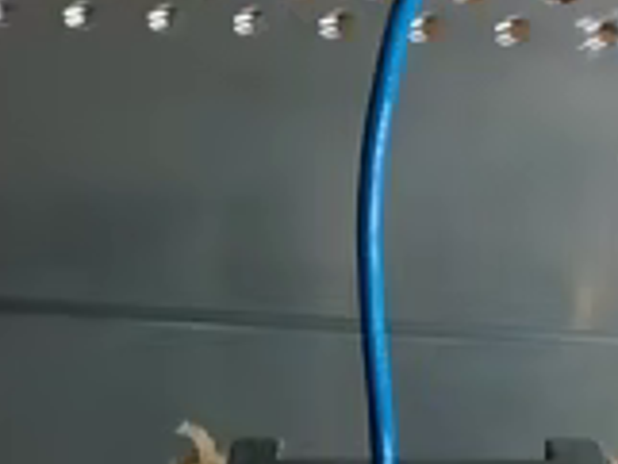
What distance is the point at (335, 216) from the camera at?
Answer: about 0.271 m
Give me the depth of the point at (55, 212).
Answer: about 0.283 m
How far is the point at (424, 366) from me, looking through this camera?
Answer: about 0.270 m
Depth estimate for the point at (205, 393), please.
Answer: about 0.280 m
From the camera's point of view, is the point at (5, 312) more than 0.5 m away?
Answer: no
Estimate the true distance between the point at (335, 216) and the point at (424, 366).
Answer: about 0.041 m
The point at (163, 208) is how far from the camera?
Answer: about 0.279 m
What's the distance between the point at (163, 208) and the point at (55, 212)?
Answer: about 0.026 m
